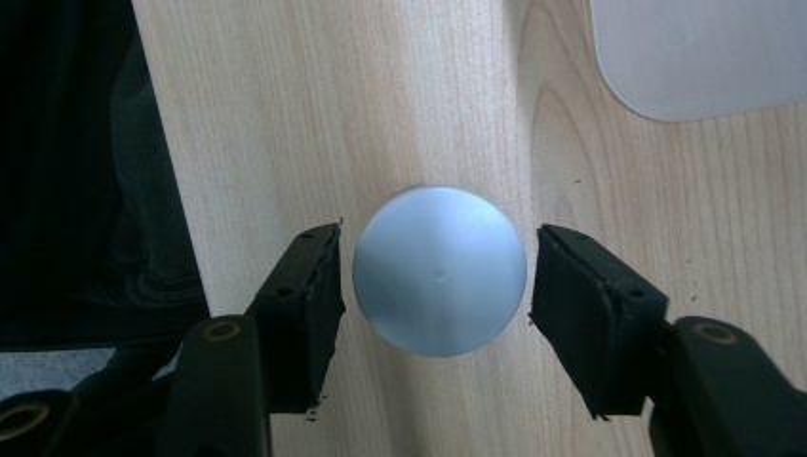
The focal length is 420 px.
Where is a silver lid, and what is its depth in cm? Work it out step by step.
Pixel: (438, 261)
Edges: (354, 271), (526, 271)
Size in the image = 526 - 354 = 172 px
Real size ≈ 3.9 cm
Distance = focal length × real size / size in the image = 420 × 3.9 / 172 = 9.5 cm
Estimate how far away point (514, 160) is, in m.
0.143
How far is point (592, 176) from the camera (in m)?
0.144
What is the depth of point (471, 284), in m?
0.095
